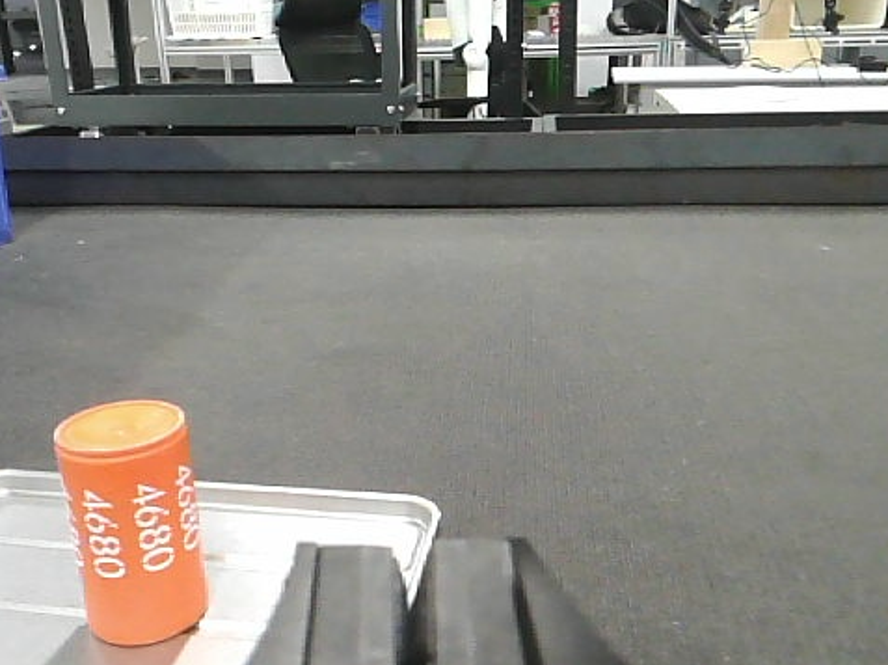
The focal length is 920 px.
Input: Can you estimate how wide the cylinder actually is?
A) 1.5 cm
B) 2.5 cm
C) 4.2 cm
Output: C) 4.2 cm
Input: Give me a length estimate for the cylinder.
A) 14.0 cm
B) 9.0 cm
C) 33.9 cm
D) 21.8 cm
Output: B) 9.0 cm
